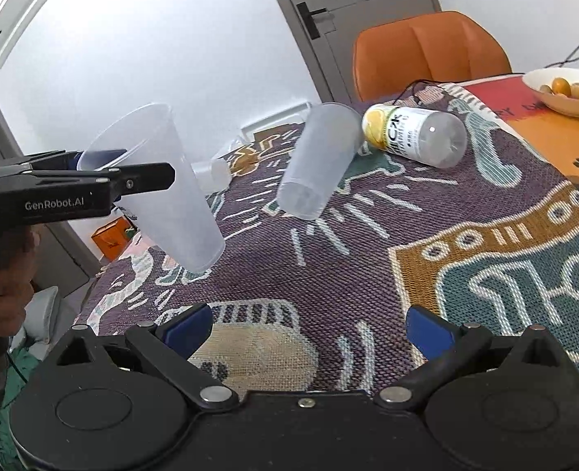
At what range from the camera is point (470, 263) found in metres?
0.20

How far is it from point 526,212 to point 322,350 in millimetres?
204

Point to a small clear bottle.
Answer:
(212, 175)

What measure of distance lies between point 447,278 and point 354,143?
0.22 m

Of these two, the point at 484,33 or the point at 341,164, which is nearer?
the point at 341,164

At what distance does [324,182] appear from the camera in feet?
1.03

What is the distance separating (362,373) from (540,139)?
0.36 metres

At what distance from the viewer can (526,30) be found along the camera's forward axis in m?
0.64

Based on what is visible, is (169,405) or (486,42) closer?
(169,405)

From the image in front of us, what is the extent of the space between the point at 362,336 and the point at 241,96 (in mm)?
1839

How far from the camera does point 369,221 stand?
0.945ft

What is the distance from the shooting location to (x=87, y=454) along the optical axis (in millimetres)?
33

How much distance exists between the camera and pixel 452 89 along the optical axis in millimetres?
475

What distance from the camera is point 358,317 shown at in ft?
0.70

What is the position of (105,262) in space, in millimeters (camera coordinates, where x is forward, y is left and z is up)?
(2602, 1805, -260)

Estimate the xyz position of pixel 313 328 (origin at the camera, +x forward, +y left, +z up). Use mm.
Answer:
(221, -17, -70)

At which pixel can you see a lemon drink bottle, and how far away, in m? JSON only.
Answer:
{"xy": [417, 136], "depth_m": 0.289}

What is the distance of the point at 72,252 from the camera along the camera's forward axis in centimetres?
243.4

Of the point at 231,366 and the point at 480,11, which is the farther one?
the point at 480,11
